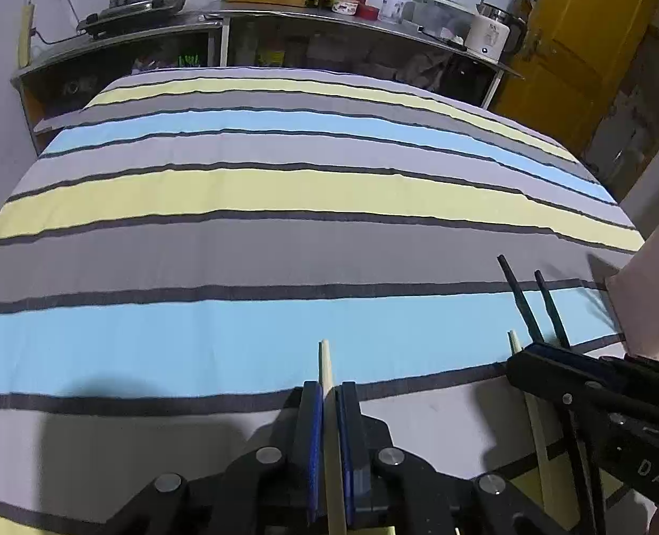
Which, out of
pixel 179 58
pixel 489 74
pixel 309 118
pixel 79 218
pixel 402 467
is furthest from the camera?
pixel 489 74

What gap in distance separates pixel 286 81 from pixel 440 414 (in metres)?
0.368

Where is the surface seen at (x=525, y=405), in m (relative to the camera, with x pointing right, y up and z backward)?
(0.102, -0.068, -0.135)

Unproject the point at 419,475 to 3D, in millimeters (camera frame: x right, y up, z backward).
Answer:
(22, -50, -65)

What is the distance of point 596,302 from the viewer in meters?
0.200

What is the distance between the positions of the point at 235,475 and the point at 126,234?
0.145 m

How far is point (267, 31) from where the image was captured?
3.375ft

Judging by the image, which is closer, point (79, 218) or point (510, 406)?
point (510, 406)

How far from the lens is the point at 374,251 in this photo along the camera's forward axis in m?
0.180

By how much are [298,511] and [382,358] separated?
86mm

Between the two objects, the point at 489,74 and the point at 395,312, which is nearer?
the point at 395,312

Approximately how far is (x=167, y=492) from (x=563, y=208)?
393mm

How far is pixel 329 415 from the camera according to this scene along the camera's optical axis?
4.51 inches

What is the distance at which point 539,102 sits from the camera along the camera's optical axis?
1.201m

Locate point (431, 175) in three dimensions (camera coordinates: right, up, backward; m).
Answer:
(0.081, 0.075, -0.248)

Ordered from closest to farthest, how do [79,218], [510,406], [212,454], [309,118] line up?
[212,454], [510,406], [79,218], [309,118]

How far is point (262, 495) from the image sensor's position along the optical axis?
0.207 feet

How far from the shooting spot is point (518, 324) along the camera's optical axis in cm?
16.8

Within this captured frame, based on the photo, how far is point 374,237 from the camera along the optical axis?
7.37 inches

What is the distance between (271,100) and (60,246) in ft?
0.768

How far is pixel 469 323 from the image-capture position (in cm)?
16.1

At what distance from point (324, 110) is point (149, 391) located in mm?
282
